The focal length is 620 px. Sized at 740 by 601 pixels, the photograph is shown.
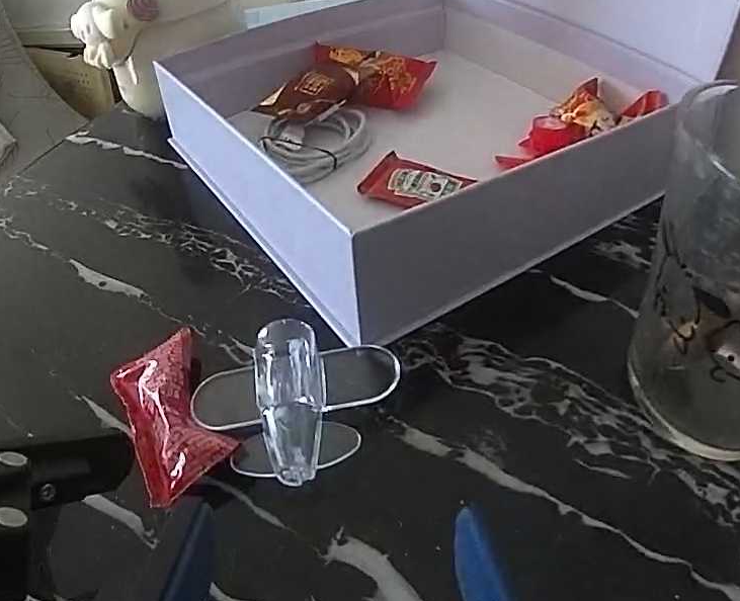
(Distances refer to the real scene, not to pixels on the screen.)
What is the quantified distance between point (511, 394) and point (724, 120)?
0.405ft

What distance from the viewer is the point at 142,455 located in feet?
0.668

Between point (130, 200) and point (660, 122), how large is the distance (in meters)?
0.281

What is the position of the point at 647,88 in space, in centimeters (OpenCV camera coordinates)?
(15.6, -12.0, 31.1)

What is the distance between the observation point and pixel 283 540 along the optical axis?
18.6 centimetres

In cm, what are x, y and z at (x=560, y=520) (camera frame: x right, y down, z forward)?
(6.2, 7.0, 18.6)

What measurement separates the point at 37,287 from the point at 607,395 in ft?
0.876

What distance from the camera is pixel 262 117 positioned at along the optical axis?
37.8cm

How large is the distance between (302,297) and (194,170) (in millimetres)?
129

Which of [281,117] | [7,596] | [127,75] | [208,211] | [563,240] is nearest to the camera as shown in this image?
[7,596]

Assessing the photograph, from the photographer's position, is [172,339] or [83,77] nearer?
[172,339]

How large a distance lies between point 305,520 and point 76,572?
81 millimetres

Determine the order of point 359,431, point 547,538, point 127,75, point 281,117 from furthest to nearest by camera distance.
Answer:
1. point 127,75
2. point 281,117
3. point 359,431
4. point 547,538

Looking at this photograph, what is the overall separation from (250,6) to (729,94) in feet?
2.337

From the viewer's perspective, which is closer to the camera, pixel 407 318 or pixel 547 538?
pixel 547 538

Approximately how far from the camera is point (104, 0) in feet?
1.079

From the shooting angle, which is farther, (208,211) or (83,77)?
(83,77)

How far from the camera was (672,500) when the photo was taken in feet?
0.612

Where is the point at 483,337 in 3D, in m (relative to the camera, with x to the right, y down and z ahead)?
(0.045, 0.014, 0.244)

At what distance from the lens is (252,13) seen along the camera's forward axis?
0.467m

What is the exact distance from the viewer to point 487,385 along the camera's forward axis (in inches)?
8.92

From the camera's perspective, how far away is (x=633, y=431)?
0.208 metres

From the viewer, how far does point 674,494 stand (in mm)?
188
